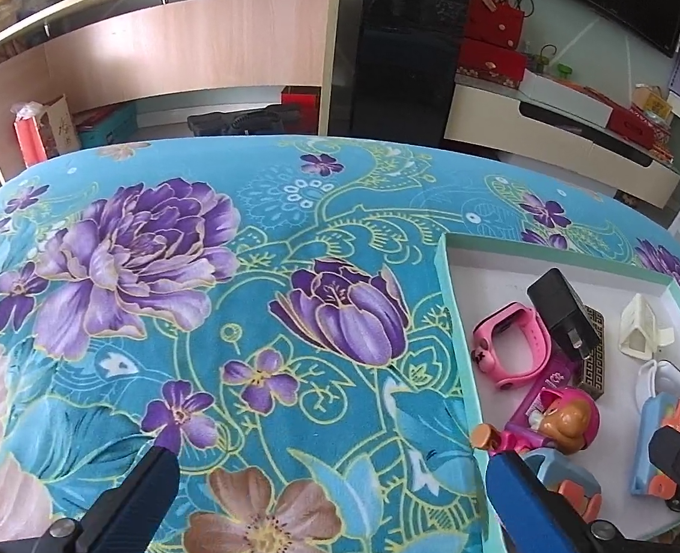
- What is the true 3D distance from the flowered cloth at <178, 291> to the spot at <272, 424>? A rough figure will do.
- 122 millimetres
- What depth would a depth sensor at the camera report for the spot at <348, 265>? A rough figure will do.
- 275 millimetres
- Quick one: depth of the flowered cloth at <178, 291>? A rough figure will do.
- 242 millimetres
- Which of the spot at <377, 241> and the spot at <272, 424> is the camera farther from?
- The spot at <377, 241>
